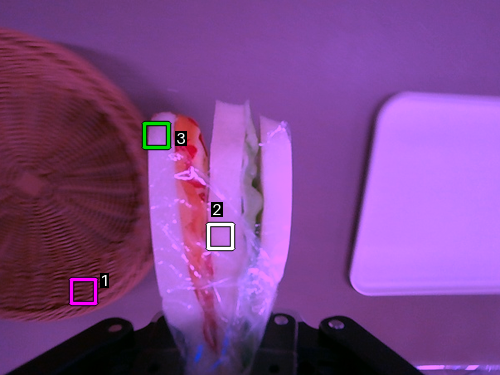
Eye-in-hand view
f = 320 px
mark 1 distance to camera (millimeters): 363
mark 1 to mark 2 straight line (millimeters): 329
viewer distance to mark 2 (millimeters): 105
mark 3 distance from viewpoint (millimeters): 115
